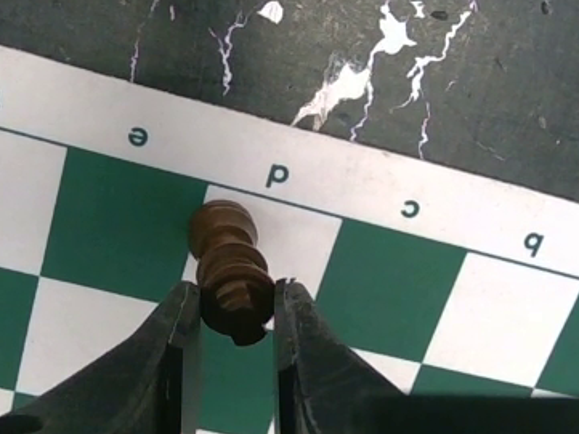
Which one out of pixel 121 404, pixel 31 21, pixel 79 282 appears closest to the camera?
pixel 121 404

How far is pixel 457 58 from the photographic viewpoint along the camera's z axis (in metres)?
0.178

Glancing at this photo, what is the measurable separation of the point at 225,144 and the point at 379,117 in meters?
0.041

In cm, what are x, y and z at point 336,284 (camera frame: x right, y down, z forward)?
(1.3, 1.9, 19.4)

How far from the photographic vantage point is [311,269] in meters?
0.192

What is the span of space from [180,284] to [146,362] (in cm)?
4.7

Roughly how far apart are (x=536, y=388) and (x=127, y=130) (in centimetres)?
14.2

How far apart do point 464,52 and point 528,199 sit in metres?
0.045

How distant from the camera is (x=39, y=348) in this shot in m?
0.191

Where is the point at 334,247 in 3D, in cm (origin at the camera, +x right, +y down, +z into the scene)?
(1.2, 0.8, 19.1)

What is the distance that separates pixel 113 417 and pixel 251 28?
0.117 metres

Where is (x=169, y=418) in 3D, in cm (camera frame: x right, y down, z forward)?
(-1.6, 2.7, 9.3)

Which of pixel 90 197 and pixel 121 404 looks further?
pixel 90 197

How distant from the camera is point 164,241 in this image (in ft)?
0.607

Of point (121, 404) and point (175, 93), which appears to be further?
point (175, 93)

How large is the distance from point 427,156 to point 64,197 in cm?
9.6

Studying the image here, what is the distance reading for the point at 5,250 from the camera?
0.595ft

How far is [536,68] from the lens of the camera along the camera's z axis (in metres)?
0.181

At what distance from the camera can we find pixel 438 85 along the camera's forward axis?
0.180 m

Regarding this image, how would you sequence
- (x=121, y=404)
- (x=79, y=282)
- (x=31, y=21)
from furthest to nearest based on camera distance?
(x=79, y=282)
(x=31, y=21)
(x=121, y=404)

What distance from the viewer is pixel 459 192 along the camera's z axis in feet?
0.621

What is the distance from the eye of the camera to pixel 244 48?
0.172 m
